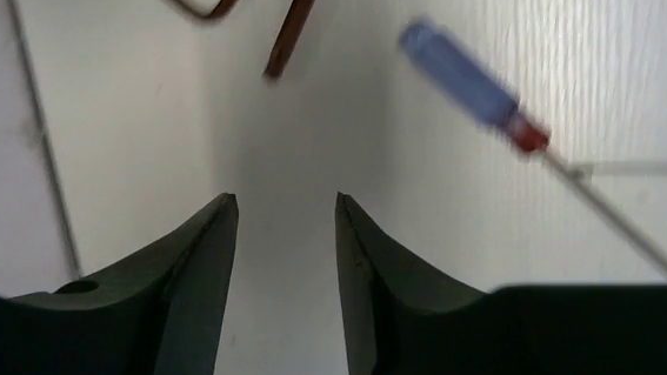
The gap from the gripper tips to the brown L-shaped hex key @ (279, 48) is around 89 millimetres.
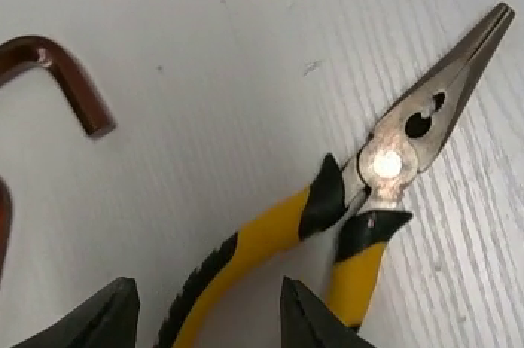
The gap from the gripper tips to the brown L-shaped hex key @ (18, 55) is around 118 millimetres.
